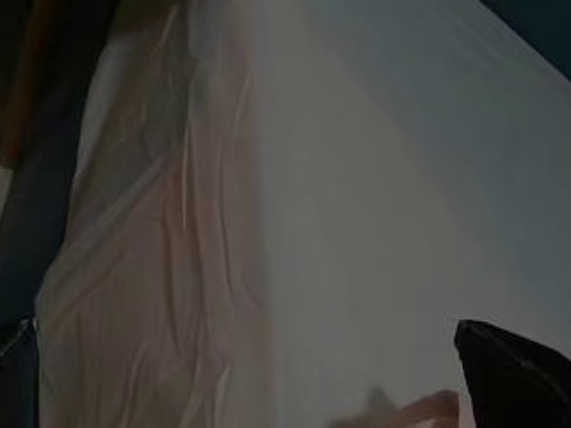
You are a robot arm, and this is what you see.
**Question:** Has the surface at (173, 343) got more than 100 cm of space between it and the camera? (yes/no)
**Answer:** No.

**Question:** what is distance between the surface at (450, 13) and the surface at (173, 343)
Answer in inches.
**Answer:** 25 in.

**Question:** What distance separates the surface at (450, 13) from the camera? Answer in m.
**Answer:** 0.93 m.

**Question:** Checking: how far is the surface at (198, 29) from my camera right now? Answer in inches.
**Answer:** 23 in.

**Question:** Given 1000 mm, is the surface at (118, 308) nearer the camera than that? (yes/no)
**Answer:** Yes.

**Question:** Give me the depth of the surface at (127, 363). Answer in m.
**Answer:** 0.45 m.

